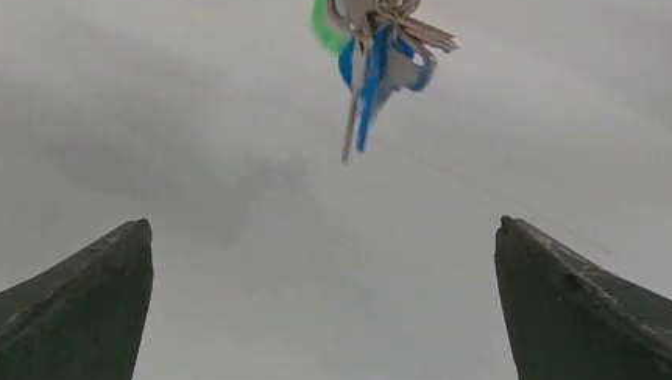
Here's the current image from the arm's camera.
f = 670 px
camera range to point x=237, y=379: 26 centimetres
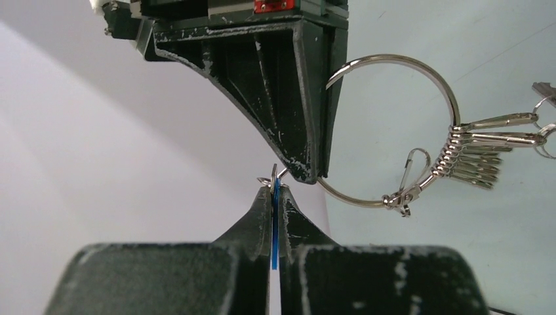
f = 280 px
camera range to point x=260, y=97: 15 centimetres
